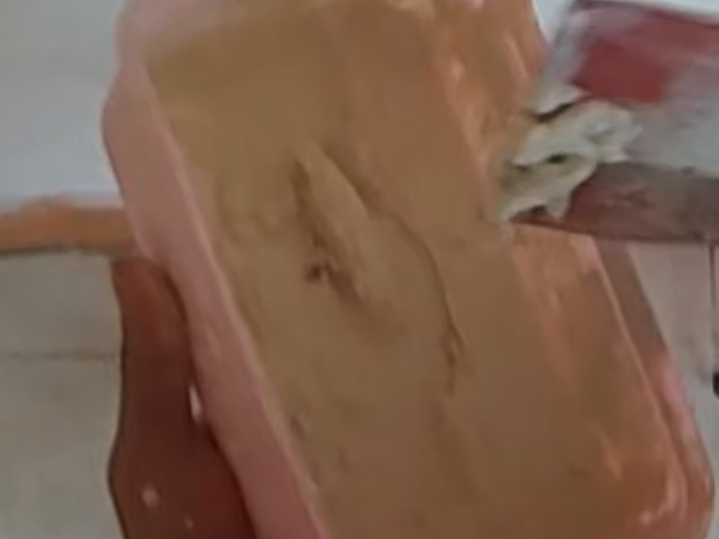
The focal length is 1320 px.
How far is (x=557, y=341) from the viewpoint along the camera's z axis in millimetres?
383

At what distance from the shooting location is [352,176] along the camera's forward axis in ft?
1.269

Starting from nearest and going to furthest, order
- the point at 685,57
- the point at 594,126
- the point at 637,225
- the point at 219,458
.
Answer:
the point at 685,57
the point at 594,126
the point at 637,225
the point at 219,458

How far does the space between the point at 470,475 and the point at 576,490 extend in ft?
0.101

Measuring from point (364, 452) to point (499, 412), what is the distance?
0.135 ft

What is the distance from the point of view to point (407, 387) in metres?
0.383

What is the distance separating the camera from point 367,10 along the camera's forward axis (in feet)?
1.260

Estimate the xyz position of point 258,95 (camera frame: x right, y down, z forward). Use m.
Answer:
(-0.029, -0.050, 0.388)

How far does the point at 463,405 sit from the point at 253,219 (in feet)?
0.265

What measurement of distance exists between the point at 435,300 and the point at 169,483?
0.300 ft

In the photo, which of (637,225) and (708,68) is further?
(637,225)

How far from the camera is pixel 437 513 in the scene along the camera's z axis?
14.92 inches

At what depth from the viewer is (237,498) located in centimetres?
36.6

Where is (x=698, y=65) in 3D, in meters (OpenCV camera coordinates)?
(0.061, -0.037, 0.235)

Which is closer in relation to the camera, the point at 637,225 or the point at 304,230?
the point at 637,225

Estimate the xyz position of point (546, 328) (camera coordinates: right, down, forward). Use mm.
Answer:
(55, 17, 384)

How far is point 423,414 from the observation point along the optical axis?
383mm

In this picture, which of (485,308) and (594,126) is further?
(485,308)

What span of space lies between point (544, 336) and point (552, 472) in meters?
0.040

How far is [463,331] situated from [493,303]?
0.012m

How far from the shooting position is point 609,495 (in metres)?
0.373

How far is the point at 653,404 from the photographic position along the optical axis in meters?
0.352

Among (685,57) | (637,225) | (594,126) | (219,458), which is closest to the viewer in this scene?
(685,57)
